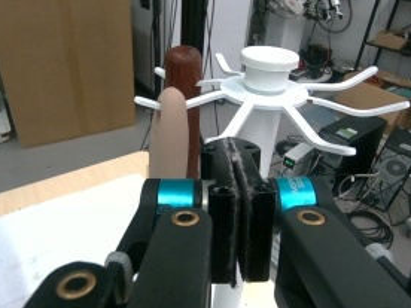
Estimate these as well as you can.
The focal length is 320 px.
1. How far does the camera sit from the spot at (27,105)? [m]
1.78 m
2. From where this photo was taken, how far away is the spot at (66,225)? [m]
0.61 m
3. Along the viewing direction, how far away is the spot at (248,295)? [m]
0.52 m
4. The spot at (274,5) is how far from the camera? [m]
2.72 m
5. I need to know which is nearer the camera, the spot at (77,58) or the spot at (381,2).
the spot at (77,58)
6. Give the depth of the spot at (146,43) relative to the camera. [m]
2.26 m
